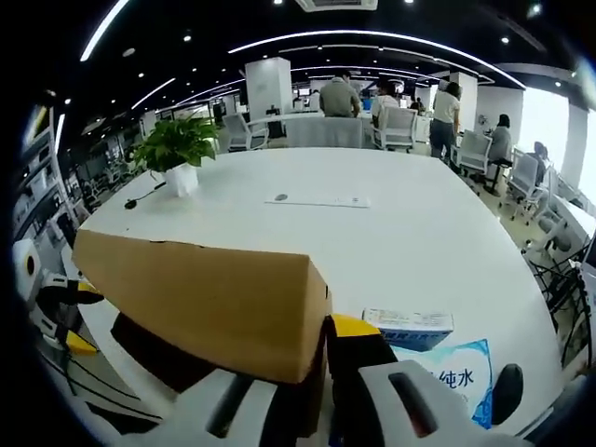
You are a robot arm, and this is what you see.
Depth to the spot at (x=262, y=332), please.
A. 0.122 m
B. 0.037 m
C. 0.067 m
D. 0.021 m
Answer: C. 0.067 m
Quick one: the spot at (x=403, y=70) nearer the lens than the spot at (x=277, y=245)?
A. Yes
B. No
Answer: B. No
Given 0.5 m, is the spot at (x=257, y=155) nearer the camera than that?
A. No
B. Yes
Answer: A. No
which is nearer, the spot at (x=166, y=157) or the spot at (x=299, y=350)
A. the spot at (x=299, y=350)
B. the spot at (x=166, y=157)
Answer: A. the spot at (x=299, y=350)
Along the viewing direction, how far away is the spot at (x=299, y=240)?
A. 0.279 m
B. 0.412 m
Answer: B. 0.412 m
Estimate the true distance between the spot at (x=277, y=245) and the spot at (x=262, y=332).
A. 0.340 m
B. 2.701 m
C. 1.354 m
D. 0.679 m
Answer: A. 0.340 m
